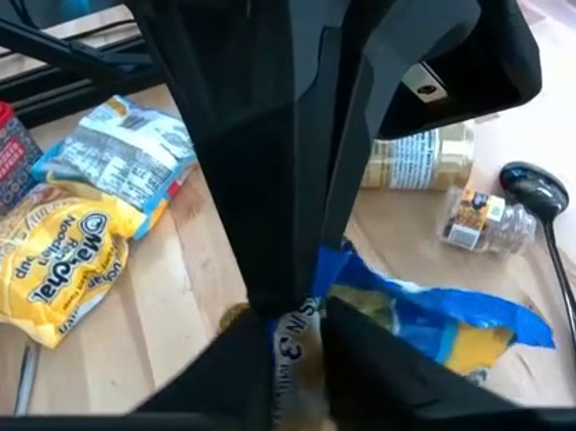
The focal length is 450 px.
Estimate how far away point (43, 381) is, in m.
0.321
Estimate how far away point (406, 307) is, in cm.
11.5
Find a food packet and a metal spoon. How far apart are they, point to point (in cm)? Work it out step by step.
Food packet: at (44, 264), depth ~ 32.3 cm
Metal spoon: at (535, 188), depth ~ 34.3 cm
Offset across the image ~ 37.1 cm
Depth offset = 34.3 - 32.3 = 2.0 cm
Distance = sqrt(offset across the image**2 + depth offset**2) = sqrt(37.1**2 + 2.0**2) = 37.2 cm
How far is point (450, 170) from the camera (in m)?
0.323
